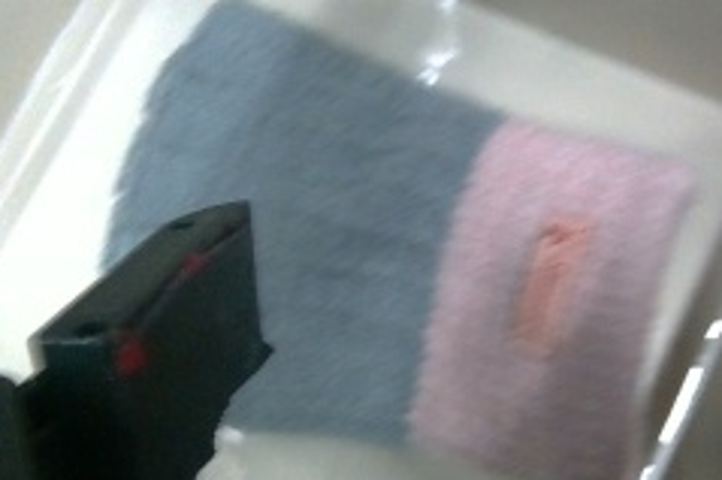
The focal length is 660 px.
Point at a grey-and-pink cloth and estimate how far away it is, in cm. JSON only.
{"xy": [463, 227], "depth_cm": 15.9}
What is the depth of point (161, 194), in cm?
18.8
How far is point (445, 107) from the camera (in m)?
0.174
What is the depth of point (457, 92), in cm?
20.3
